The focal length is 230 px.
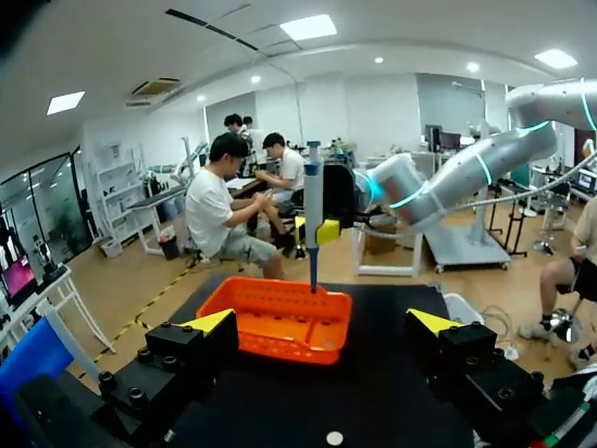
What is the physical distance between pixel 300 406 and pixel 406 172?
1.621 ft

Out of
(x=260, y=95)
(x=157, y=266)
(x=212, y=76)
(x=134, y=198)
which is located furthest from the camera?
(x=260, y=95)

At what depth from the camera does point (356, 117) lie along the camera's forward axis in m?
4.484

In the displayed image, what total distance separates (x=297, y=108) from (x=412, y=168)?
5.079 metres

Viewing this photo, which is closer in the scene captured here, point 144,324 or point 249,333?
point 249,333

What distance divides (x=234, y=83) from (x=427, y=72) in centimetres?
403.0

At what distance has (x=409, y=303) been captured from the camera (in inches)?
18.70

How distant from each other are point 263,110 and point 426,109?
12.367 ft

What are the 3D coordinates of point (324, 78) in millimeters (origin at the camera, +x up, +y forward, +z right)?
(3130, 4243, 496)

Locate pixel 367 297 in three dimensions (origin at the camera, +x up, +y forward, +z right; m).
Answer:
(-0.180, 0.528, 0.166)

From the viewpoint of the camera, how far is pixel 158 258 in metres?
2.770

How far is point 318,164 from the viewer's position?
282mm

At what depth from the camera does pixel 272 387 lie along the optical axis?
33.2cm

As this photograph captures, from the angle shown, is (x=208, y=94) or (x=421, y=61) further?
(x=208, y=94)

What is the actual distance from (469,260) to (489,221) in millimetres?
1429

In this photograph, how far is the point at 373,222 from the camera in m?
2.114

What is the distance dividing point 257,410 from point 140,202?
11.142ft

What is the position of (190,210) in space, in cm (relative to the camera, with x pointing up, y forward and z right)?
(8.7, 134.4, -68.0)

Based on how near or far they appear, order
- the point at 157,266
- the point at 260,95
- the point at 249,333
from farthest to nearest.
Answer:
the point at 260,95 > the point at 157,266 > the point at 249,333

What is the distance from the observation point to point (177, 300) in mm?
1858

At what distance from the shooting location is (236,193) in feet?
7.165

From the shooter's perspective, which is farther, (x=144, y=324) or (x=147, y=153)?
(x=147, y=153)

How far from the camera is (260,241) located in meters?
1.511
